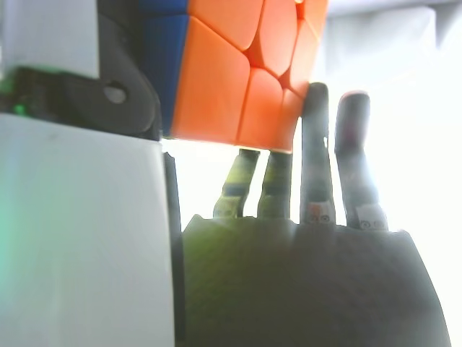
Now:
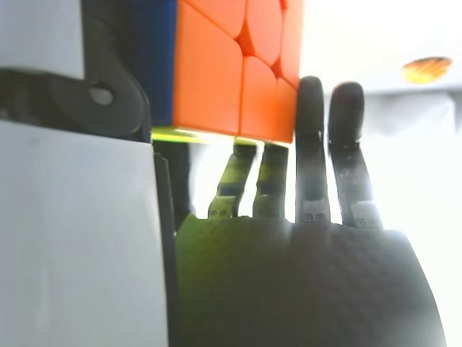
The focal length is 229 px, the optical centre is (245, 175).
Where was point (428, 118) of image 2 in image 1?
[408, 35]
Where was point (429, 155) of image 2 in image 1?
[409, 75]
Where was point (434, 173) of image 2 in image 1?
[414, 93]
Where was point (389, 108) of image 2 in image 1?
[368, 27]
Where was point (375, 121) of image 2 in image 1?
[354, 43]
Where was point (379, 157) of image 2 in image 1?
[358, 82]
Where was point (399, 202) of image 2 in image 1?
[378, 127]
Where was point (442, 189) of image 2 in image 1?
[422, 110]
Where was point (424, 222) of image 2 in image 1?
[404, 146]
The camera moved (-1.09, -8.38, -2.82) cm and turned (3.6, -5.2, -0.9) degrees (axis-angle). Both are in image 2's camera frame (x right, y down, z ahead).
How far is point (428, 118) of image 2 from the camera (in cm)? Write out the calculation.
Same point in image 1: (408, 35)
Lens distortion: too large to triangulate
Estimated depth: about 30.4 cm
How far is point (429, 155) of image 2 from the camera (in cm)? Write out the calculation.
Same point in image 1: (409, 75)
Lens distortion: too large to triangulate
Estimated depth: about 30.6 cm
